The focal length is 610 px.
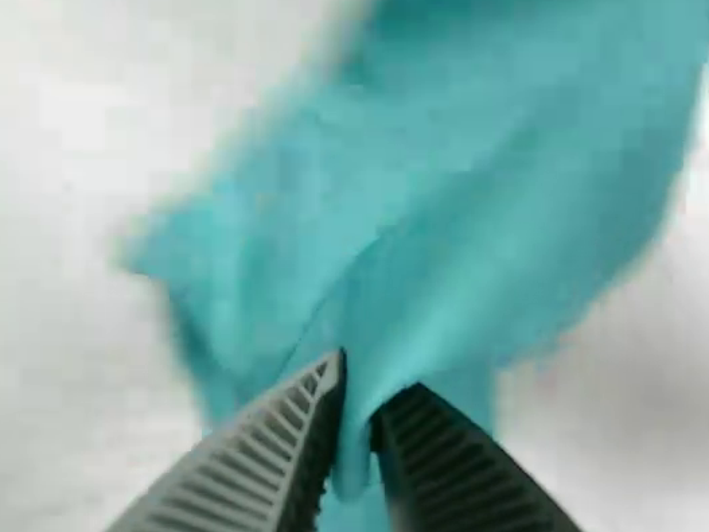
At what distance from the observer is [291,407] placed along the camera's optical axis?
109mm

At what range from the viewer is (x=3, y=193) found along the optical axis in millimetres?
266

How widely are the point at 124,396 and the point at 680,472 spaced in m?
0.234

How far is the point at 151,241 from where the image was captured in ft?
0.849

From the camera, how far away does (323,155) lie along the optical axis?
0.228 meters

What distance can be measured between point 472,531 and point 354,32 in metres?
0.190

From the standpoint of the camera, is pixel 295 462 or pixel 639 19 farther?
pixel 639 19

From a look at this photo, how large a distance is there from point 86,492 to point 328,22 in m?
0.232

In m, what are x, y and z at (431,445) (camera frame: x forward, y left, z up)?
(0.102, -0.013, -0.030)

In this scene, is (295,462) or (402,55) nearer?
(295,462)

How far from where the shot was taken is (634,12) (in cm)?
19.5

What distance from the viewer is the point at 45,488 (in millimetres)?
290

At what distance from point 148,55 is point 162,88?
0.013m

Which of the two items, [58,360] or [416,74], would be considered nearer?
[416,74]

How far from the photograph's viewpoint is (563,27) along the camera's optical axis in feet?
0.657

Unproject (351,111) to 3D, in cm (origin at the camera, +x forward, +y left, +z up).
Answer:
(22.3, 0.1, 5.7)

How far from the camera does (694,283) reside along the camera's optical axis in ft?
0.736
